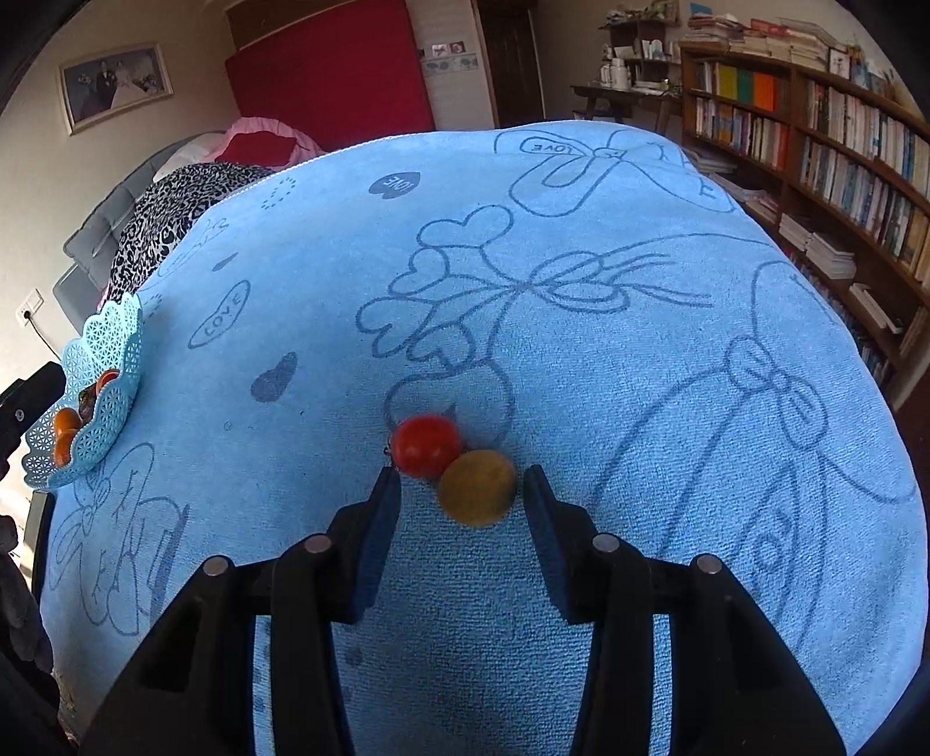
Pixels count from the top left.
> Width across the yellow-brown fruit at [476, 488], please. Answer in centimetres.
My estimate is 2.5 cm.
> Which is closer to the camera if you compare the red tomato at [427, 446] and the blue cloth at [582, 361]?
The red tomato is closer to the camera.
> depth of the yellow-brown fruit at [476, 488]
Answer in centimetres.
Approximately 10.8 cm.
